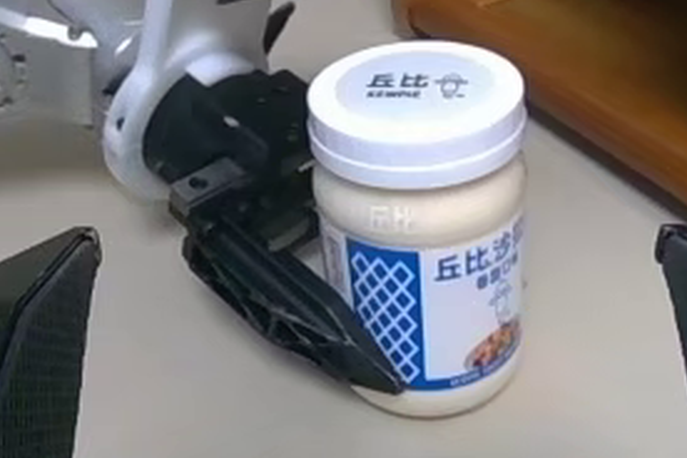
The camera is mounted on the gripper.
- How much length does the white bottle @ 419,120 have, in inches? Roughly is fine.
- Somewhere around 4 in.
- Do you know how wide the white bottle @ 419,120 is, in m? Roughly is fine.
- 0.05 m
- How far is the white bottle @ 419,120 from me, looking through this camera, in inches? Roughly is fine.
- Estimated at 9 in.
